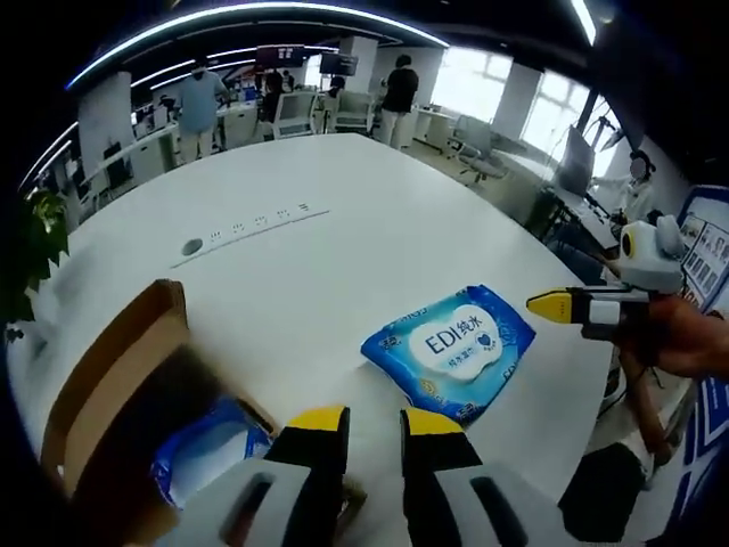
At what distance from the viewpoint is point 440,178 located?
623 millimetres

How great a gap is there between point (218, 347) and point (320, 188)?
37.8 cm

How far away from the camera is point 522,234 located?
504 mm

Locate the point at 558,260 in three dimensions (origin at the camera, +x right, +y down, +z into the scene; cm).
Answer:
(46.1, -9.2, 47.0)

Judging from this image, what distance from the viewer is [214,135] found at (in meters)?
1.659

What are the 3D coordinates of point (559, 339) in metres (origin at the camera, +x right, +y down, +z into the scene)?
(0.297, 0.068, 0.299)

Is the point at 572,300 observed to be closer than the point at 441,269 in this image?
Yes

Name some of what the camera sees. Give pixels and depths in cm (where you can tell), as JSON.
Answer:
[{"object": "open cardboard shoe box", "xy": [108, 376]}, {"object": "white table", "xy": [342, 194], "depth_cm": 45.5}, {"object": "long power-socket strip", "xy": [256, 219], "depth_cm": 36.3}]

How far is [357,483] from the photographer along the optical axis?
0.159m

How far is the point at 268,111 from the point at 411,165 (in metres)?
2.089

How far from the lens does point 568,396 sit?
234mm

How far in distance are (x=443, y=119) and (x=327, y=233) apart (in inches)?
162.17

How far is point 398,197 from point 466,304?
1.049 ft

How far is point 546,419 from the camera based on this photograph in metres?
0.211

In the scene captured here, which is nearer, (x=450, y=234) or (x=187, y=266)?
(x=187, y=266)

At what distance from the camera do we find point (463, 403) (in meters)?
0.177

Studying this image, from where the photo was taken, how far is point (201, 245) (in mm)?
304

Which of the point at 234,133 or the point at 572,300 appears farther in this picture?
the point at 234,133
